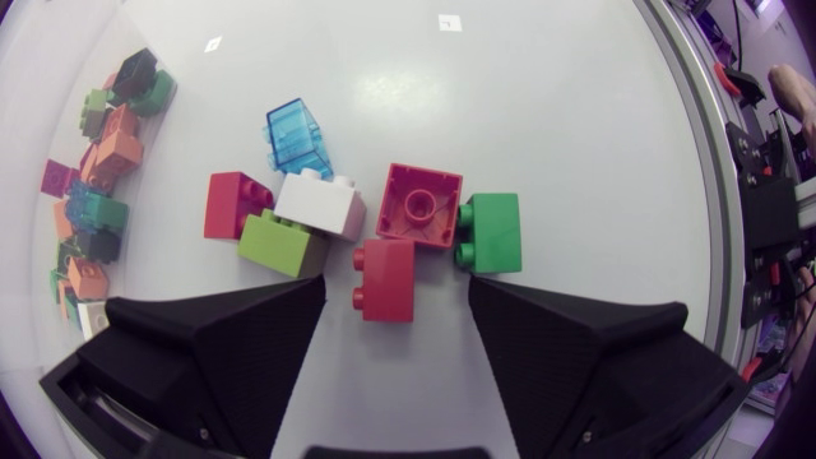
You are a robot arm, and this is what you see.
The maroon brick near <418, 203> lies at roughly 126 mm from the camera.
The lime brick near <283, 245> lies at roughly 111 mm from the camera.
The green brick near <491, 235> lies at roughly 107 mm from the camera.
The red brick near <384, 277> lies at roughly 106 mm from the camera.
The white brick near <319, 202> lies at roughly 114 mm from the camera.
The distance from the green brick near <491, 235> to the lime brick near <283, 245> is 83 mm.
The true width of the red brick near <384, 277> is 19 mm.
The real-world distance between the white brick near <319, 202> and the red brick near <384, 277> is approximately 40 mm.
